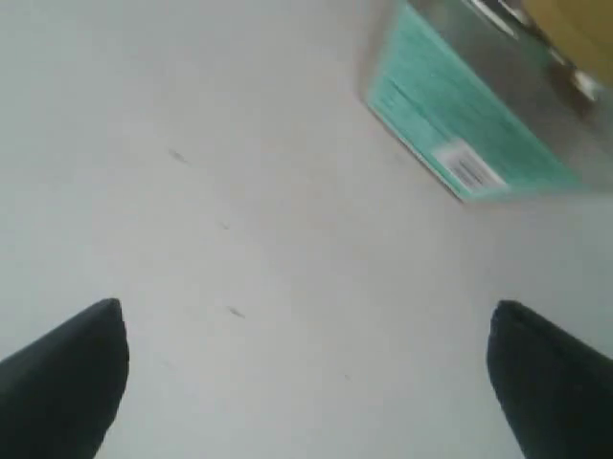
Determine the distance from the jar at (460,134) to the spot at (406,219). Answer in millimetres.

About 75 millimetres.

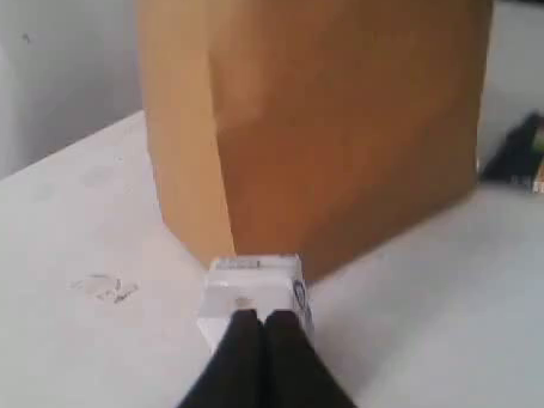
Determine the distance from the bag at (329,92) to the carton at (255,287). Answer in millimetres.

About 118 millimetres.

